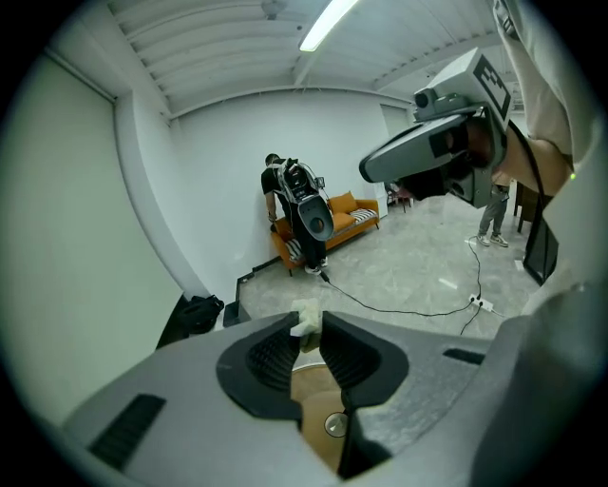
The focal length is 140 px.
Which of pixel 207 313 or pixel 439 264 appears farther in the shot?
pixel 439 264

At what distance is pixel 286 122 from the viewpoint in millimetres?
1897

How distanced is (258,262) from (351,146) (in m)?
2.81

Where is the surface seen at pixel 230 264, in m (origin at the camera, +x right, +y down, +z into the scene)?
(-1.246, 0.374, 2.176)

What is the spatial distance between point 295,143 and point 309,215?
1492 millimetres

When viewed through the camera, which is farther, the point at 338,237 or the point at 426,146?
the point at 338,237

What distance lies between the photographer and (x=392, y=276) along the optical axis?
139.8 cm

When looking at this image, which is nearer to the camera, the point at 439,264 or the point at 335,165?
the point at 439,264

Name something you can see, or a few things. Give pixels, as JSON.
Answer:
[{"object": "pale bag", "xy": [305, 321]}]

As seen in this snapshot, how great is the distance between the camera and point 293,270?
213.5cm

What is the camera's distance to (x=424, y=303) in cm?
97.8

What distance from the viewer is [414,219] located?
7.577 ft

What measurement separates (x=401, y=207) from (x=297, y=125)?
280.0 cm

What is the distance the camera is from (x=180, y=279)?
100.6 cm

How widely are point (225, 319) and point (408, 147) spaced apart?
1605mm

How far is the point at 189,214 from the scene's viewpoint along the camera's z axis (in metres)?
1.40

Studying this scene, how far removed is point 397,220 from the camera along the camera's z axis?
250.8cm

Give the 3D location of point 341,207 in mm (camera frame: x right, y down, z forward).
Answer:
(611, -598, 2423)
